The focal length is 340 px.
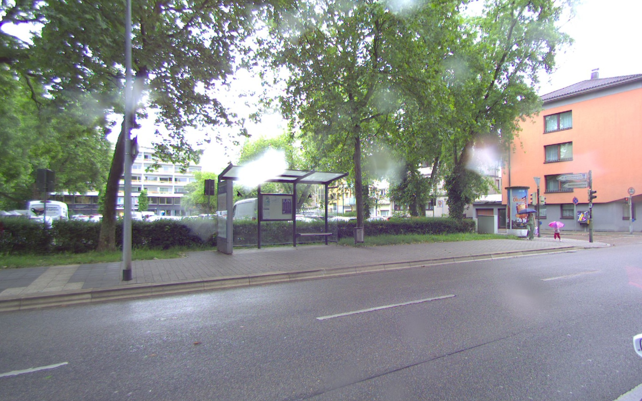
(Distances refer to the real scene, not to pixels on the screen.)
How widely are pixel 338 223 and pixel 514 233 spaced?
10201mm

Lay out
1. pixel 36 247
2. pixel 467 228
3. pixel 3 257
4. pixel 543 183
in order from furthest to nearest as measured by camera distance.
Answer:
pixel 543 183 → pixel 467 228 → pixel 36 247 → pixel 3 257

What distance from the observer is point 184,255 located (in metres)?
10.1

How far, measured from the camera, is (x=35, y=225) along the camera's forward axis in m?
11.2

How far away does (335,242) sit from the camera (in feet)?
45.4

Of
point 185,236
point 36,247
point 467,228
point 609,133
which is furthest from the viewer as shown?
point 609,133

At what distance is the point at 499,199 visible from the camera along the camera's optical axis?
36.0 metres

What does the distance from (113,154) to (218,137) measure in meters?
3.97

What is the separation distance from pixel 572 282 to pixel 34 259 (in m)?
12.9

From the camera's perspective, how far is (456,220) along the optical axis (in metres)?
21.3

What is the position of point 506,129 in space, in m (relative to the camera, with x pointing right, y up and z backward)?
(10.91, 4.03, -19.82)

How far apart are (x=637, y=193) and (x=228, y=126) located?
32288 millimetres

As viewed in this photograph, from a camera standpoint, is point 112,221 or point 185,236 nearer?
point 112,221

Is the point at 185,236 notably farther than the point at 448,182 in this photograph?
No

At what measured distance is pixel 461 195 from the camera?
21458mm

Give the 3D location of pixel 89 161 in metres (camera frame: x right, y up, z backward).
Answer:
(-33.14, 5.37, -48.58)

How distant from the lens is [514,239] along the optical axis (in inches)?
632

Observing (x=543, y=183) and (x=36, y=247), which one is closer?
(x=36, y=247)

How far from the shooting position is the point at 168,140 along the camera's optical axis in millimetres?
15323

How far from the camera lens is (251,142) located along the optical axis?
4632 centimetres

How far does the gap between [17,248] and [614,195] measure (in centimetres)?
3811

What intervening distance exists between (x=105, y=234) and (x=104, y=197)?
45.4 inches

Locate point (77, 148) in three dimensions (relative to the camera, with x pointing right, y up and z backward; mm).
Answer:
(-32654, 6731, -45484)
